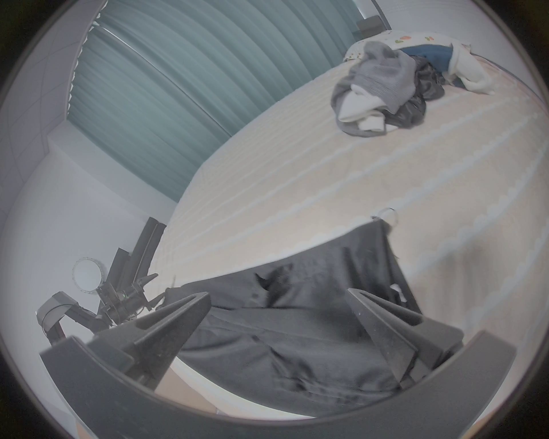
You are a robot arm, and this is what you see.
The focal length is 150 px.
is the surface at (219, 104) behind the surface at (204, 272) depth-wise yep
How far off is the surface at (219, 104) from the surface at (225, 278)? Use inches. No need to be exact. around 60 inches
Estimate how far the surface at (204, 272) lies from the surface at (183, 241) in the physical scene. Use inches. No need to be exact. around 11 inches
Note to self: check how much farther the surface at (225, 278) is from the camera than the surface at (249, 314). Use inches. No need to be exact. around 3 inches
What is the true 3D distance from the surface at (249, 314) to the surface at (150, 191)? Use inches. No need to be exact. around 103 inches
